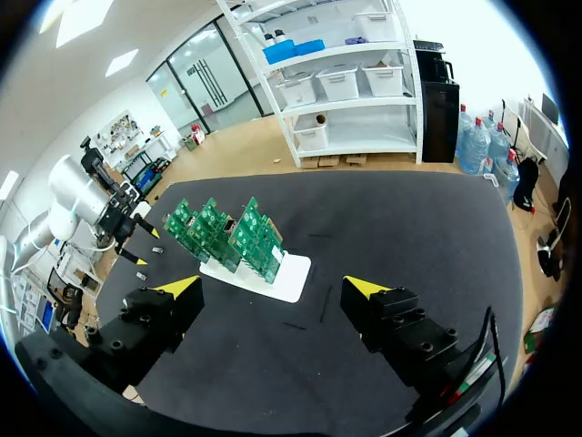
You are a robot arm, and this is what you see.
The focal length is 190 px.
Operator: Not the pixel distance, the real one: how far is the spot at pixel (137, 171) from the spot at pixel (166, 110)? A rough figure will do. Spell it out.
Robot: One hundred eighty-one centimetres.
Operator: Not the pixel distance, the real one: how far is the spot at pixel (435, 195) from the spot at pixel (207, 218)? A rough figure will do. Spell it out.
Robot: Forty centimetres.
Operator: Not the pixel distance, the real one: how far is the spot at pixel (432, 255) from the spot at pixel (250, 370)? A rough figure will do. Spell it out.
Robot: Thirty-two centimetres.
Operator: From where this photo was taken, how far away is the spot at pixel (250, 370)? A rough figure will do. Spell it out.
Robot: Twenty-one centimetres.
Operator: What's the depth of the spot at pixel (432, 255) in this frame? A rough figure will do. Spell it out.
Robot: Twenty-two centimetres.
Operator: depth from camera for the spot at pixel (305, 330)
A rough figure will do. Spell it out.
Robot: Twenty-three centimetres.
